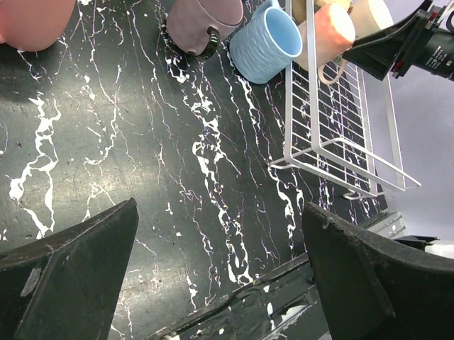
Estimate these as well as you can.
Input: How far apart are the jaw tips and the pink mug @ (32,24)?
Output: 25.2 centimetres
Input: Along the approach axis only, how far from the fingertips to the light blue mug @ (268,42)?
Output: 34.9 centimetres
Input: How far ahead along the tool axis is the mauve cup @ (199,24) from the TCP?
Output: 30.7 centimetres
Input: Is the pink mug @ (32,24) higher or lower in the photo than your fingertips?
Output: higher
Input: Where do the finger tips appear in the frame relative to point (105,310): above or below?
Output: above
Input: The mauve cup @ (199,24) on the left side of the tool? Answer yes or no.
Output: yes
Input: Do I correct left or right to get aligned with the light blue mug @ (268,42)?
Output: right
